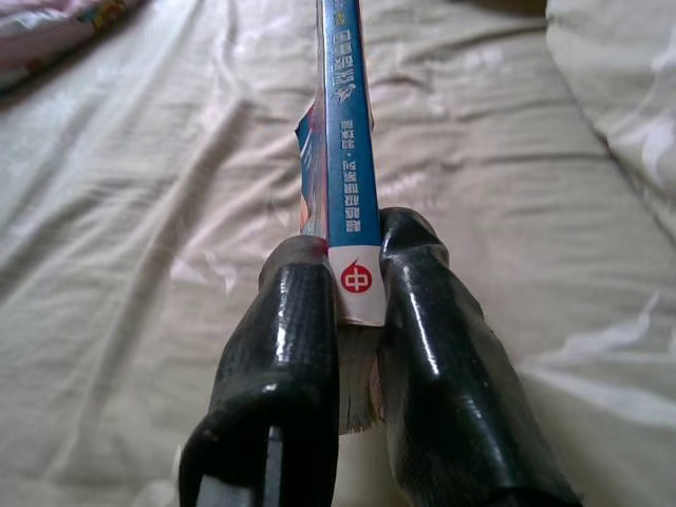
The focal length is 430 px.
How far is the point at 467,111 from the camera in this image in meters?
0.419

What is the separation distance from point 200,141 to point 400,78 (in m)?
0.232

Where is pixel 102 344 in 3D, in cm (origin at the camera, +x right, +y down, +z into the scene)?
(-17.1, 6.9, 31.4)

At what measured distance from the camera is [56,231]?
40.5 centimetres

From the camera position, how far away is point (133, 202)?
1.364 feet

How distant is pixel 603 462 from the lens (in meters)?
0.206

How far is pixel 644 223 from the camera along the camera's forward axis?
0.291 m

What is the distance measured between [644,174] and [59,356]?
43.3 cm

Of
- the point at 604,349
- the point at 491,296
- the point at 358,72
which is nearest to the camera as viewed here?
the point at 358,72

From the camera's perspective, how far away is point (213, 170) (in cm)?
42.3

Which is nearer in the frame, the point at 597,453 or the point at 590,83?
the point at 597,453

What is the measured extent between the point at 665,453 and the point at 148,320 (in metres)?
0.325

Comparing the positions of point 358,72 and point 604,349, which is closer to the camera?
point 358,72

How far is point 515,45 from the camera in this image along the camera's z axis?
0.465 metres

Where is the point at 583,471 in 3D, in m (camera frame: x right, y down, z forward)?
(0.121, 0.107, 0.206)

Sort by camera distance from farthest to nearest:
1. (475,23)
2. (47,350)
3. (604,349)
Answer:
(475,23) → (47,350) → (604,349)

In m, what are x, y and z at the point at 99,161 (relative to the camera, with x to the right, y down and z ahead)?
(-0.261, -0.101, 0.470)

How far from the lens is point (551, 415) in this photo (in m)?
0.225

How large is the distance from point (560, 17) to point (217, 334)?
44.1 centimetres

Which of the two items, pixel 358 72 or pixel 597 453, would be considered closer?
pixel 358 72

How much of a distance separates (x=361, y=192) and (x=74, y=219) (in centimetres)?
41.5

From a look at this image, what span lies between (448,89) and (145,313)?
365 mm

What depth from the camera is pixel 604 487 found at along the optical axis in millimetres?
200
